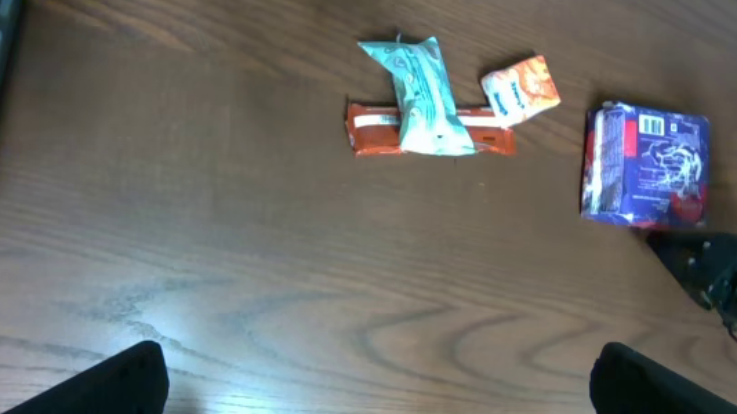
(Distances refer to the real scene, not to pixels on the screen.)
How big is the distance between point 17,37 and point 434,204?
1.201 ft

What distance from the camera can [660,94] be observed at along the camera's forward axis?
537mm

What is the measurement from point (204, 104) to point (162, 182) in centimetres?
7.4

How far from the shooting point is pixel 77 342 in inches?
13.84

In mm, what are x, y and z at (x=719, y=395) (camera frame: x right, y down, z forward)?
(463, 249, 576)

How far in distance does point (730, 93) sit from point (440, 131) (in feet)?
1.535

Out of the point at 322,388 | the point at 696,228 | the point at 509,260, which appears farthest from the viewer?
the point at 696,228

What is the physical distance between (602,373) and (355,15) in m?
0.393

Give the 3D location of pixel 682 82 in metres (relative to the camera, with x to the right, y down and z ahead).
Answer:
(0.392, -0.156, 0.548)

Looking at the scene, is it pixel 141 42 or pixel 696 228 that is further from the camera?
pixel 696 228

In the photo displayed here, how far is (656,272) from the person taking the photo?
0.537 m

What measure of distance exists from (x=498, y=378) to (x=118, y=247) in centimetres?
38.6

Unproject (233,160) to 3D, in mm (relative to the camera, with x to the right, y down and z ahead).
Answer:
(-115, -40, 386)

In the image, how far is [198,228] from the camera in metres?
0.378

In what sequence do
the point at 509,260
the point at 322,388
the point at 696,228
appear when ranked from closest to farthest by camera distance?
the point at 322,388 < the point at 509,260 < the point at 696,228

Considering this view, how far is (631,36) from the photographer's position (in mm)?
521

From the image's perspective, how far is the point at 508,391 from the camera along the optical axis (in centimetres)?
47.4

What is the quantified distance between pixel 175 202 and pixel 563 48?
428 millimetres

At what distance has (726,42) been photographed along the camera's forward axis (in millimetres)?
572

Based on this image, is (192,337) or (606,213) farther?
(606,213)

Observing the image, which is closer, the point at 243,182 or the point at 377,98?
the point at 243,182

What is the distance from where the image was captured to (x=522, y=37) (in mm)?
473

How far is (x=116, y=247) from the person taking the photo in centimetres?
35.9
